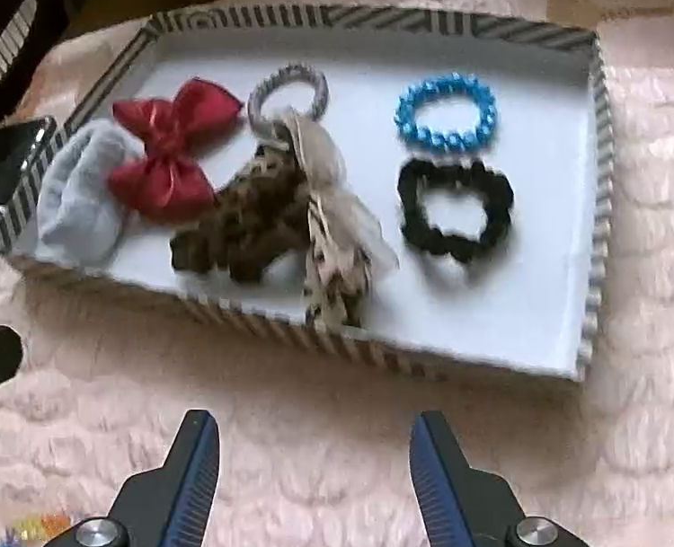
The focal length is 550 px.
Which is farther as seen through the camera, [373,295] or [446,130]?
[446,130]

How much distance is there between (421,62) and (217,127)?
0.138m

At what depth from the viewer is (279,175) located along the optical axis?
27.6cm

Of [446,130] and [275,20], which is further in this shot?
[275,20]

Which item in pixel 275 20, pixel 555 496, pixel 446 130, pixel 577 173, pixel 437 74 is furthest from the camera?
pixel 275 20

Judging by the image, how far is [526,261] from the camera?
25.5 cm

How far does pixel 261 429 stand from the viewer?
23.7 cm

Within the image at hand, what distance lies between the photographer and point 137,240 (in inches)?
12.02

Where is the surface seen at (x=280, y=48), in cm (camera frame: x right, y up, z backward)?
(-3.8, 16.0, -36.8)

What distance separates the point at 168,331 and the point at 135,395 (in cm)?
3.7

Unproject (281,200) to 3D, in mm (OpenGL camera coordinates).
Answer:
(-27, 36, -274)

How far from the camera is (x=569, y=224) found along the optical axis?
0.857ft

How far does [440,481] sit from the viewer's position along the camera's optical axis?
96 mm

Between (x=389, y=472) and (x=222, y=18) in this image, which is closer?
(x=389, y=472)

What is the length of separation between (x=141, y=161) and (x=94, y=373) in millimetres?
125

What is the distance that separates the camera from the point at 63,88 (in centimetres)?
41.0

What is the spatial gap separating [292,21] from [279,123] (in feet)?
0.379

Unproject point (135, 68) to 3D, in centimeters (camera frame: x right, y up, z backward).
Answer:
(-15.0, 15.5, -37.7)

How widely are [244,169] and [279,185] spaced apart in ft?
0.163

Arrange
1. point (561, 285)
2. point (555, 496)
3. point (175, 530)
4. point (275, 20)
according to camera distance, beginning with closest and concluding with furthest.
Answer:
point (175, 530)
point (555, 496)
point (561, 285)
point (275, 20)

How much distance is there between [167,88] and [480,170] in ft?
0.780

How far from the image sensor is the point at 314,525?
21.0 cm

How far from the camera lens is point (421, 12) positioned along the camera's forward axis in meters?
0.322
